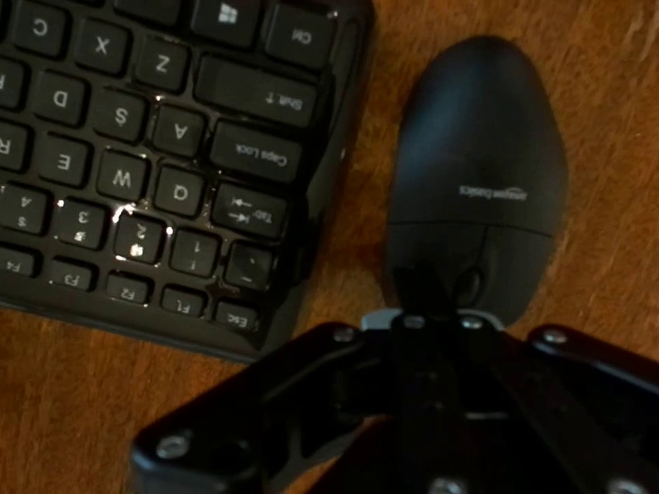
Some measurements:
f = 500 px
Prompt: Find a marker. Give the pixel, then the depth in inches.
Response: I don't see a marker.

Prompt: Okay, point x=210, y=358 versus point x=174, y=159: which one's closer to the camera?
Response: Point x=174, y=159

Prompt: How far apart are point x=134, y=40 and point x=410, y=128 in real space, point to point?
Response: 3.7 inches

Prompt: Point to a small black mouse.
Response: x=480, y=137

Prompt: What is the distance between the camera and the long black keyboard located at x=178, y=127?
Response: 6.3 inches

